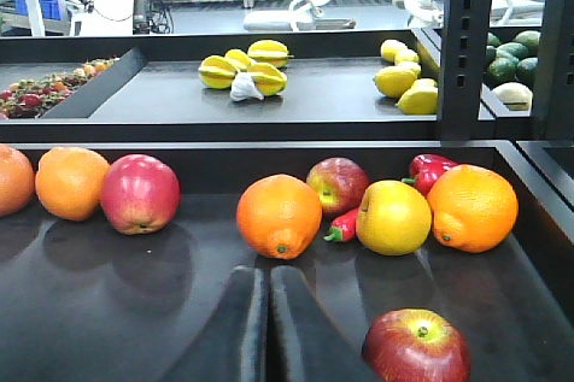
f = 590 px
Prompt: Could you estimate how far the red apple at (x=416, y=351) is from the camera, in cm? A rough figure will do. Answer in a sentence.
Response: In this image, the depth of the red apple at (x=416, y=351) is roughly 42 cm.

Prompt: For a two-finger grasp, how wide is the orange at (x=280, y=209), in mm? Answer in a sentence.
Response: The orange at (x=280, y=209) has a width of 94 mm.

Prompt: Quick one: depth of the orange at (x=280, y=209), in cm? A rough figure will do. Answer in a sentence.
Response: Along the camera's viewing axis, the orange at (x=280, y=209) is 64 cm out.

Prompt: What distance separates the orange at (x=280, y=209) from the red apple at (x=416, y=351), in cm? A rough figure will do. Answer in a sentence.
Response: The segment joining the orange at (x=280, y=209) and the red apple at (x=416, y=351) has a length of 26 cm.

